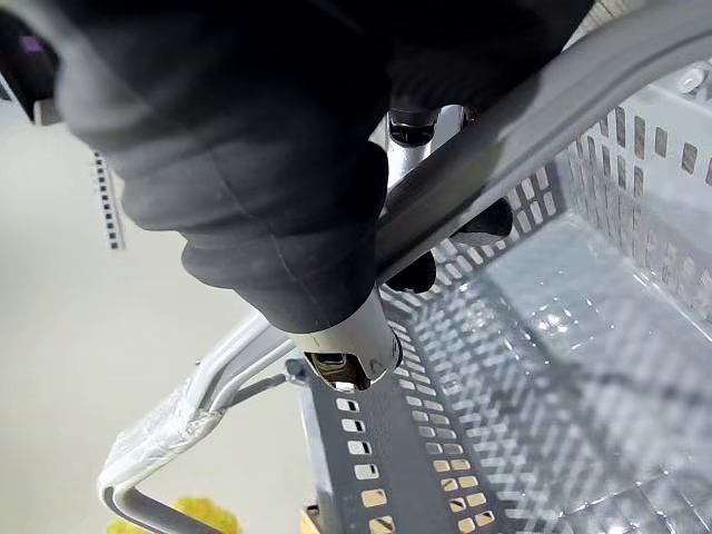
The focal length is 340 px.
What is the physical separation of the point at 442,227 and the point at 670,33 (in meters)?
0.060

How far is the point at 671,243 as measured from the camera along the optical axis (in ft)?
0.758

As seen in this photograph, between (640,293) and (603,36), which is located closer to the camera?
(603,36)

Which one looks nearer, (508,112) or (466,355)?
(508,112)

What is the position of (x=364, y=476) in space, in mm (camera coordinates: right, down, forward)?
(12, 138, 235)

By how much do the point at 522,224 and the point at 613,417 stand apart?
187 millimetres

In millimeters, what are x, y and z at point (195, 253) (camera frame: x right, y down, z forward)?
(-30, -5, 66)

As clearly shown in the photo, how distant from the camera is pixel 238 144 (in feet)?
0.155

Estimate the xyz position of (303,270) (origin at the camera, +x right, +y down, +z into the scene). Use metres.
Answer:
(-0.009, -0.002, 0.068)

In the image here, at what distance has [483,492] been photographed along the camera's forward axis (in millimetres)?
294

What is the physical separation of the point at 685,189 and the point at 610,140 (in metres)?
0.056

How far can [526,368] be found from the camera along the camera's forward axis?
31.8 cm

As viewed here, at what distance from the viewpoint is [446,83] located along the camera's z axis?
0.070 metres

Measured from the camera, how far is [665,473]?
0.777 ft

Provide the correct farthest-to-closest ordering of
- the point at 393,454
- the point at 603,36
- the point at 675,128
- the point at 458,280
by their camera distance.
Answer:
the point at 458,280, the point at 393,454, the point at 675,128, the point at 603,36

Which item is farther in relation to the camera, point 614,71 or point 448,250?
point 448,250

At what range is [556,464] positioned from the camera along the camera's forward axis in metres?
0.279

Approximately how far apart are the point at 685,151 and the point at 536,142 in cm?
16.5

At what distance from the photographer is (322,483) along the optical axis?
21.9 centimetres

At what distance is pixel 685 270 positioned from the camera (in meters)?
0.235

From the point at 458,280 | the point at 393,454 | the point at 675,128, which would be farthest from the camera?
the point at 458,280

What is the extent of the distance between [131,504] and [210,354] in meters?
0.111

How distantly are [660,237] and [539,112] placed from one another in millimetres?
243
